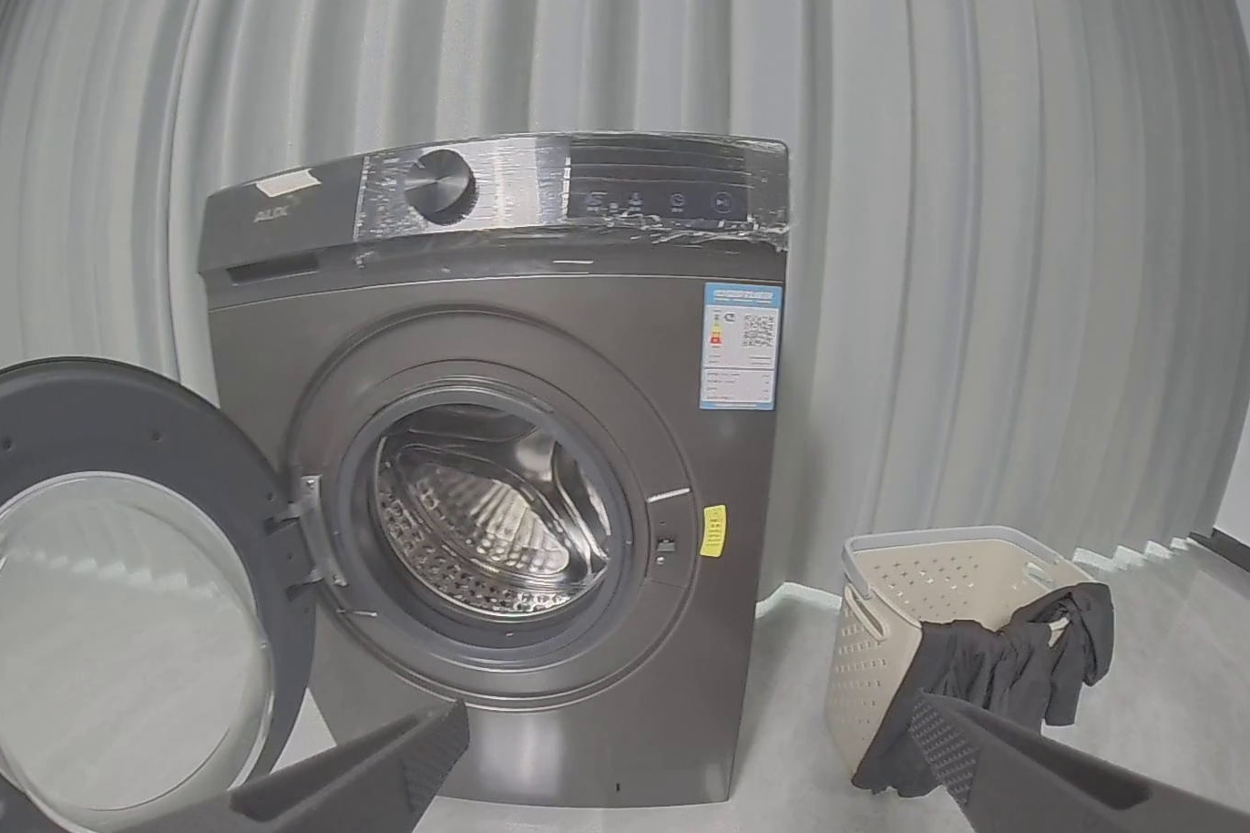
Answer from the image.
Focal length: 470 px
- width (the blue-and-white rectangular sticker located at (x=738, y=359)): 6.7 cm
